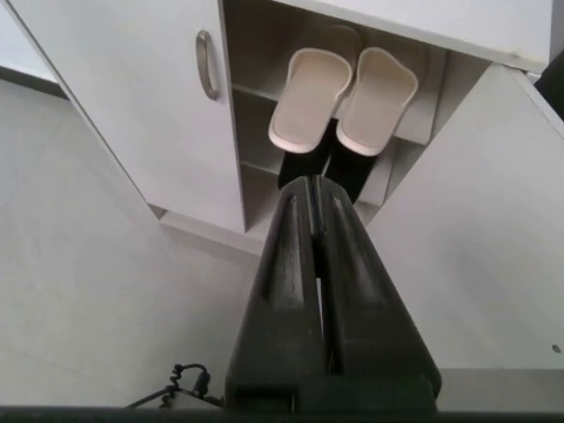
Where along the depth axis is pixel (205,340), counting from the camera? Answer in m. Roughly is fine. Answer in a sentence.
Its depth is about 1.08m.
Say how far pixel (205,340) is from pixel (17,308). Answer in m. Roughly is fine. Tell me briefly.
~0.56m
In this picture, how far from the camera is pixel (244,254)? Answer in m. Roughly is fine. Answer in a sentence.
I'd say 1.12m.
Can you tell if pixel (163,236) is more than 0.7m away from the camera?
yes
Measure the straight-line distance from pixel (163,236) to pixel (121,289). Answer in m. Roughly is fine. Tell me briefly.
Best guess: 0.19m.
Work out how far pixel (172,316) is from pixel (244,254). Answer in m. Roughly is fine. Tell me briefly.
Roughly 0.27m.
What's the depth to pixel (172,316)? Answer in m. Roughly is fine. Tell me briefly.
Estimated at 1.09m.
